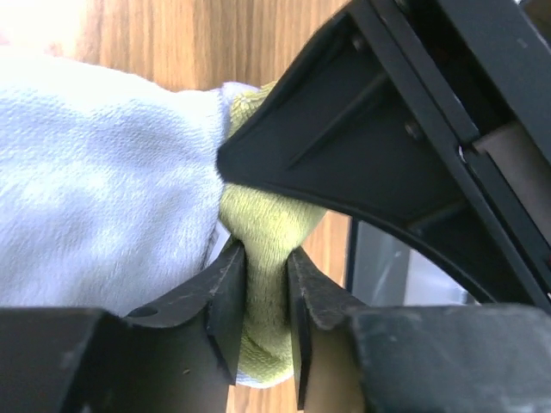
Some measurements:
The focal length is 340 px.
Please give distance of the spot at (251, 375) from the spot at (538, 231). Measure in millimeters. Around 114 mm, point to point.
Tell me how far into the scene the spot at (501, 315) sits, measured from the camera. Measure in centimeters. Around 3.4 cm.
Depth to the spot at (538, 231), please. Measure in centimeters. The spot at (538, 231) sits about 7.4 cm away.
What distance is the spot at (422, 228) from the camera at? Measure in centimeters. 9.2 cm from the camera.
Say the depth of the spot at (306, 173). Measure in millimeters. About 116 mm.
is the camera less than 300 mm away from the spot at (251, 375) yep
